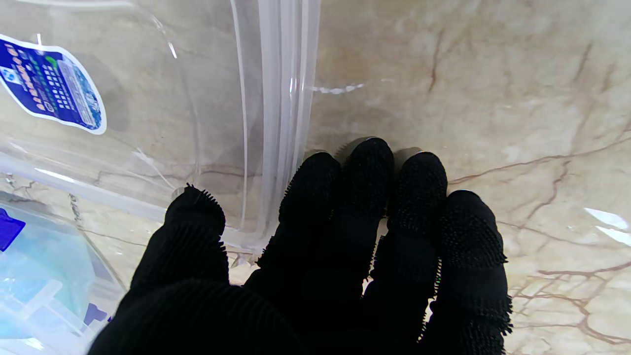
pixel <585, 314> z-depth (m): 0.125
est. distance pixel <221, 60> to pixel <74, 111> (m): 0.091
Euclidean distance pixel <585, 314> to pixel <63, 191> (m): 0.313
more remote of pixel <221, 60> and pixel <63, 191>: pixel <63, 191>
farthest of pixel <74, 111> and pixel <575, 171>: pixel <74, 111>
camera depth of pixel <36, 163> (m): 0.171
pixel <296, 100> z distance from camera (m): 0.097
